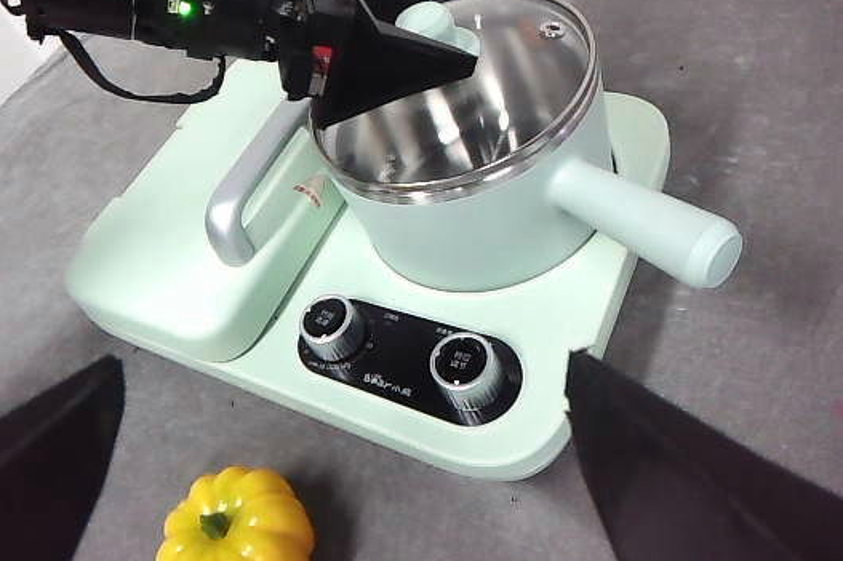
Is the pumpkin left or right of the gripper, and by how much? Left by 2.1 inches
Distance from the jaw tips to the pumpkin along the approach axis? 6.9 inches
